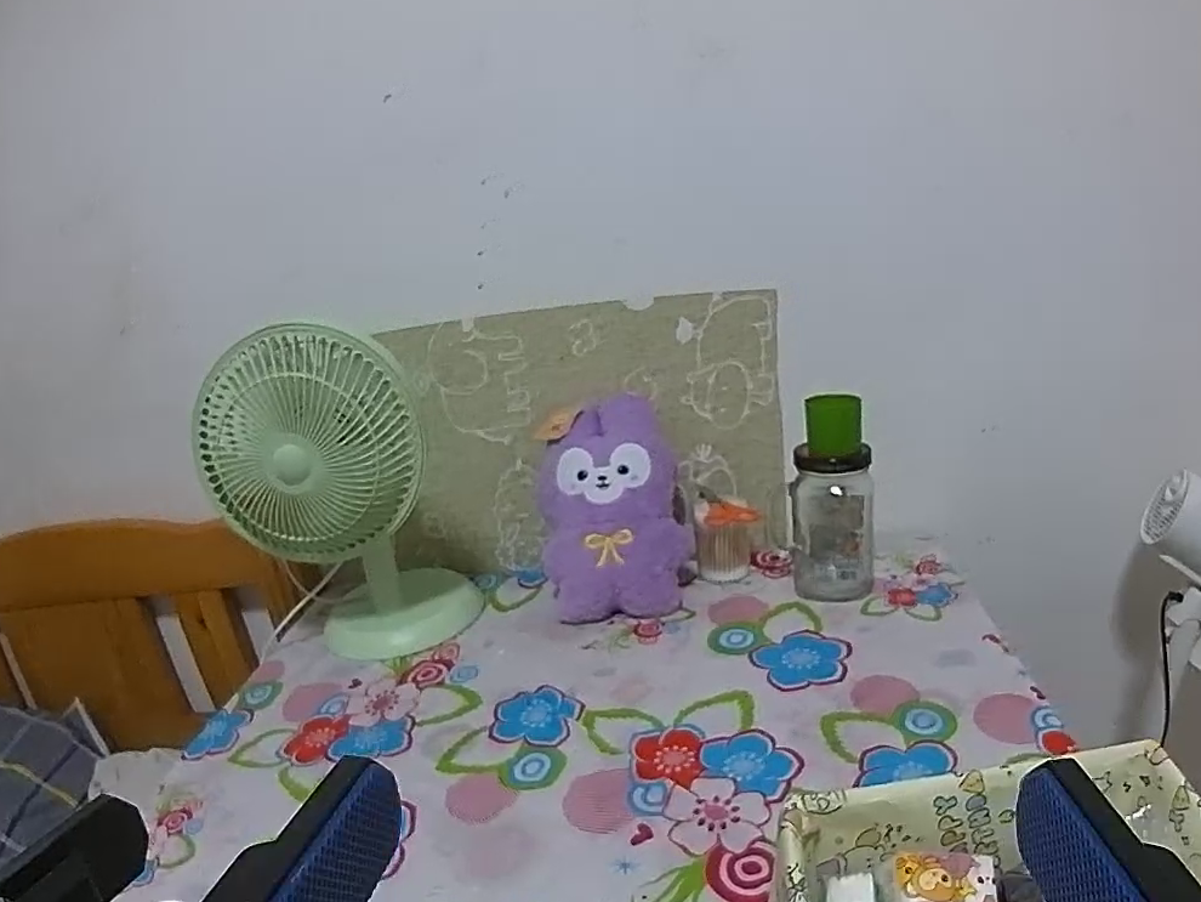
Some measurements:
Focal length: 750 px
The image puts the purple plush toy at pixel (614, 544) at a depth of 682 mm.
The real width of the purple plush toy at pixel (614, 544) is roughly 125 mm.
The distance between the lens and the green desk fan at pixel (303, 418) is 527 mm.
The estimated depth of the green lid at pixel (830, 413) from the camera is 644 mm.
